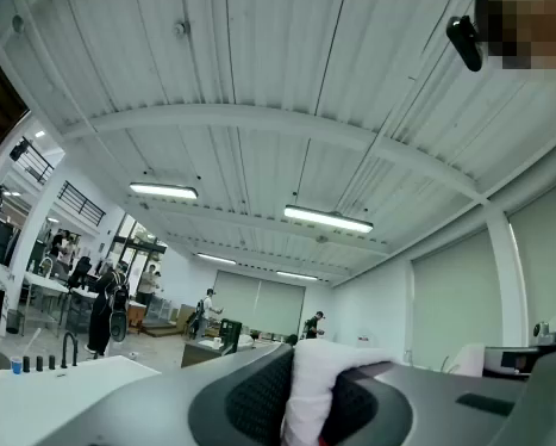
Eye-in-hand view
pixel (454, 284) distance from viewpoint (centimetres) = 174.5
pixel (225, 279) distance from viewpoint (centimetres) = 473.3
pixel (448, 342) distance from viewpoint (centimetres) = 144.9
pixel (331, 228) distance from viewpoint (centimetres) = 313.0
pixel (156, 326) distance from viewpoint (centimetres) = 430.6
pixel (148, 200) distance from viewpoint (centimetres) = 341.7
